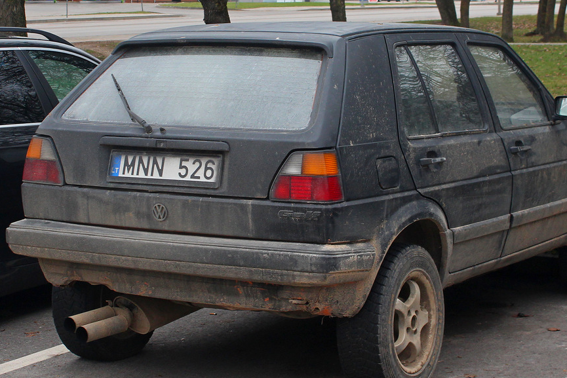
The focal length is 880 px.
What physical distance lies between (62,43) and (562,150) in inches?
141

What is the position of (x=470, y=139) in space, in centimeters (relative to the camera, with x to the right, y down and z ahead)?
(101, -27, 471)

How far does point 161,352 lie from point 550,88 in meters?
14.4

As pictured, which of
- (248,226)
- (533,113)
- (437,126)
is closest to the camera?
(248,226)

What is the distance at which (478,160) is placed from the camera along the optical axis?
15.5 feet

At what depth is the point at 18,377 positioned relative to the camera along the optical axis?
4624 millimetres

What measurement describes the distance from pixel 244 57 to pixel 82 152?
0.89 meters

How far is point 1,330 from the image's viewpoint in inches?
217

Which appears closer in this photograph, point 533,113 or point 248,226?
point 248,226

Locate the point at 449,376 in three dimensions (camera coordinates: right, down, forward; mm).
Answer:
(859, 968, 4554)

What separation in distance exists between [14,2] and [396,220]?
1040 cm

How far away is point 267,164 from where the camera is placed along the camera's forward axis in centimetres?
380

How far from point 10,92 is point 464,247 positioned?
3086 millimetres

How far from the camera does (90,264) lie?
4213mm

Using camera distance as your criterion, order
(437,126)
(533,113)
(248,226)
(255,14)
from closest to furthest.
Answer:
(248,226) → (437,126) → (533,113) → (255,14)

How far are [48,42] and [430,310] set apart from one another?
11.1 feet

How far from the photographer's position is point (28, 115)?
5798 mm

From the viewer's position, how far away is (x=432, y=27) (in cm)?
485

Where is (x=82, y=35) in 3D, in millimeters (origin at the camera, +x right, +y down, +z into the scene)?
(-6295, -4823, 27811)

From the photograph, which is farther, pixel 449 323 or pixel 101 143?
pixel 449 323

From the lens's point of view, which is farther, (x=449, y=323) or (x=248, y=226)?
(x=449, y=323)

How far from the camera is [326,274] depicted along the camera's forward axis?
3.67 meters

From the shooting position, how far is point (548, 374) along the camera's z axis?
4522 mm
